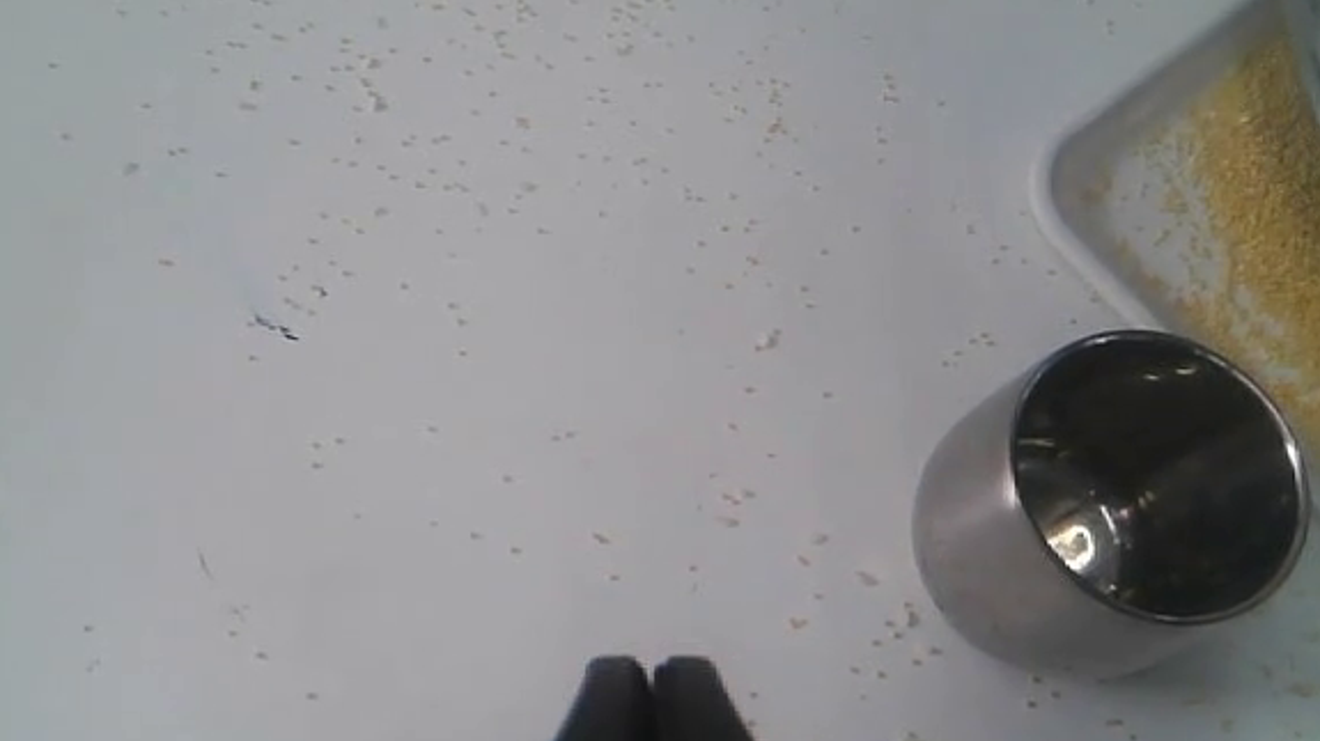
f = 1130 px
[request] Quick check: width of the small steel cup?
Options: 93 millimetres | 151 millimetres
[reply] 93 millimetres
